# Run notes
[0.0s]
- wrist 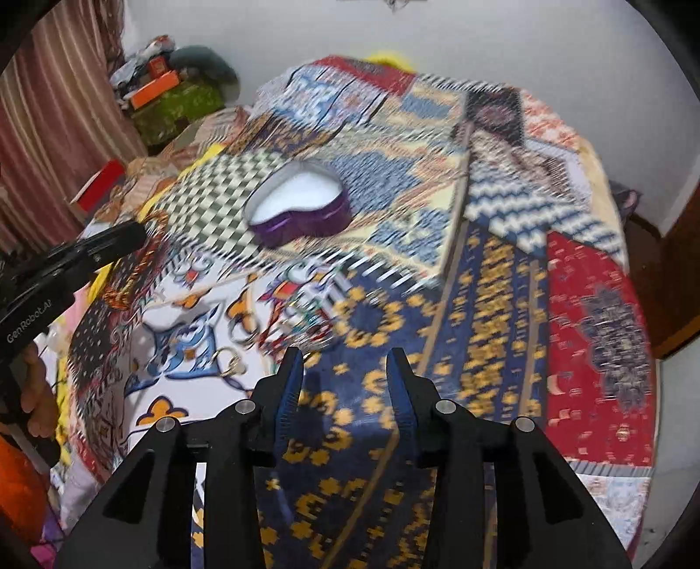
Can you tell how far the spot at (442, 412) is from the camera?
roughly 73 millimetres

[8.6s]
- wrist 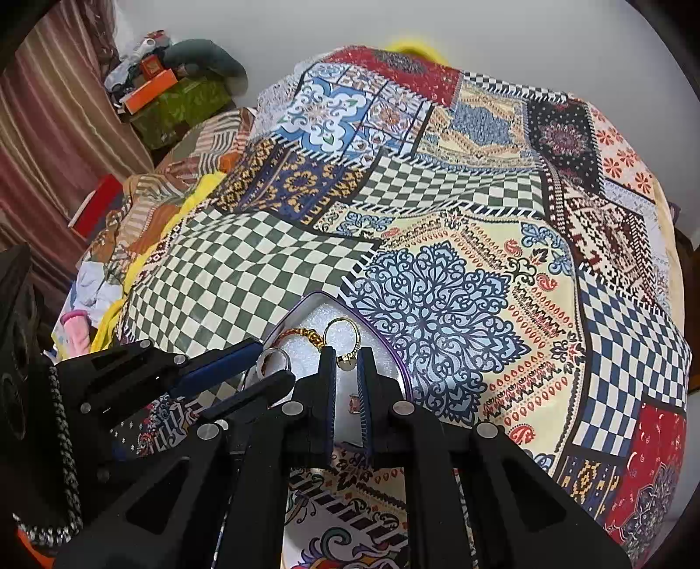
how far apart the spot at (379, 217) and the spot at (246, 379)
roughly 190 millimetres

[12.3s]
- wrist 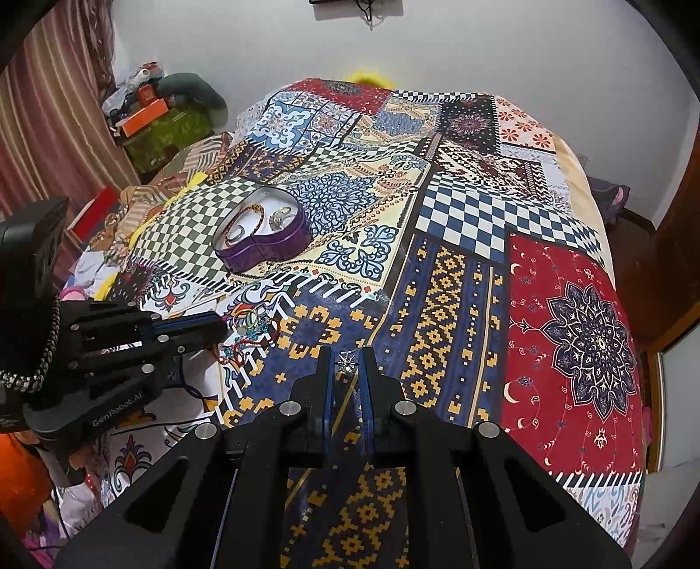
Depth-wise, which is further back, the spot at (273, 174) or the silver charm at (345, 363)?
the spot at (273, 174)

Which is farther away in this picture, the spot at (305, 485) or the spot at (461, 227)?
the spot at (461, 227)

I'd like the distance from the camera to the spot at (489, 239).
roughly 211 millimetres

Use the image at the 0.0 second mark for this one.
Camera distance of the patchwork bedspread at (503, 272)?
roughly 180 millimetres

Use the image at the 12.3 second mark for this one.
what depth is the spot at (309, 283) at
roughly 191 millimetres

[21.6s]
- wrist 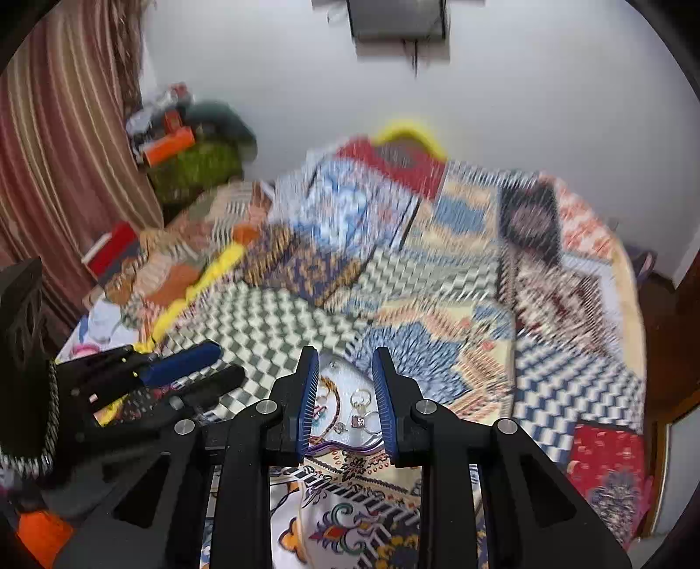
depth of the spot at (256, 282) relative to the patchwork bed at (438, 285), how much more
roughly 76 millimetres

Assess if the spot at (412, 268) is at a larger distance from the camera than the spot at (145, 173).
no

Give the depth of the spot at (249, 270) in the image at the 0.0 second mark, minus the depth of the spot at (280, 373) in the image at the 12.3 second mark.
87 millimetres

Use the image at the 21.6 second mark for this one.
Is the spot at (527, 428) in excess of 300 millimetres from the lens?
no

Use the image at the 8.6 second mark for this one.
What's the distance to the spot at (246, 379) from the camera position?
roughly 171 millimetres

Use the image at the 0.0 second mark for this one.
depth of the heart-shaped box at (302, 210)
roughly 219 millimetres

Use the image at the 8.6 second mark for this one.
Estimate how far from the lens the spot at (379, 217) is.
roughly 260 millimetres

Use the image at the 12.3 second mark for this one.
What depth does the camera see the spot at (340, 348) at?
roughly 156 millimetres

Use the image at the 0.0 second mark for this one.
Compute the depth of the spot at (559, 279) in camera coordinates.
roughly 172 millimetres

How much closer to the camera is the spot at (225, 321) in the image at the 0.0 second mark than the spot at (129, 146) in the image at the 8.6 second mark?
883 millimetres

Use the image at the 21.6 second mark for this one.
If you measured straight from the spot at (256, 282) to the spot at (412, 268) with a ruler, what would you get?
roughly 248 millimetres

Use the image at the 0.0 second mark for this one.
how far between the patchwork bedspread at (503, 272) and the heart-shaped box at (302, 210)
roughly 170 millimetres

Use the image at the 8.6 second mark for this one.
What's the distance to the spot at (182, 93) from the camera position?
roughly 907 millimetres

